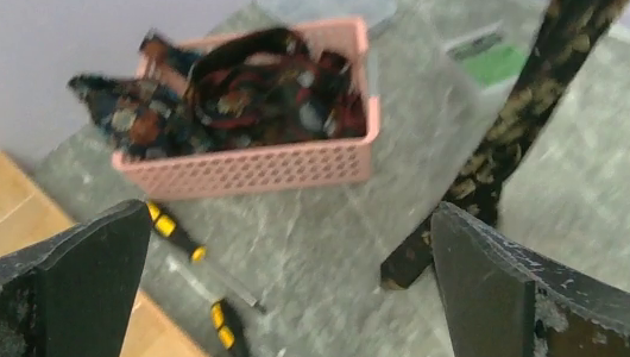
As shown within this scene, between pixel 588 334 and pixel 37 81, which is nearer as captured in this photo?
pixel 588 334

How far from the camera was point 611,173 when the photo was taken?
1.832 ft

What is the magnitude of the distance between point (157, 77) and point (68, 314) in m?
0.594

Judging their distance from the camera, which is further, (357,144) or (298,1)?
(298,1)

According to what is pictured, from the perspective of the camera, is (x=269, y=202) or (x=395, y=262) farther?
(x=269, y=202)

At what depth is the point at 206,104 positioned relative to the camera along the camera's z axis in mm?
617

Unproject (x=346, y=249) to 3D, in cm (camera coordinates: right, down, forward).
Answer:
(3.3, 7.5, 55.5)

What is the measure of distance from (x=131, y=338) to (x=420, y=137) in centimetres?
39.2

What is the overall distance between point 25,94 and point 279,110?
346 millimetres

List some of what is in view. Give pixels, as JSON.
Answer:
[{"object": "tie", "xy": [579, 16]}]

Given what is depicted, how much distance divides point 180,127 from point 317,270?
0.769ft

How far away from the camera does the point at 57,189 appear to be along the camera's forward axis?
66.7 cm

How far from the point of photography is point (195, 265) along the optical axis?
22.51 inches

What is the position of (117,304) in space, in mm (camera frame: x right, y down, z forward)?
(-48, 31, 126)

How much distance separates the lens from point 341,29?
0.654 m

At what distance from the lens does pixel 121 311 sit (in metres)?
0.129

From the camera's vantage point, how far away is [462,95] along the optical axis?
652 millimetres

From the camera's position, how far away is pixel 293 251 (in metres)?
0.564
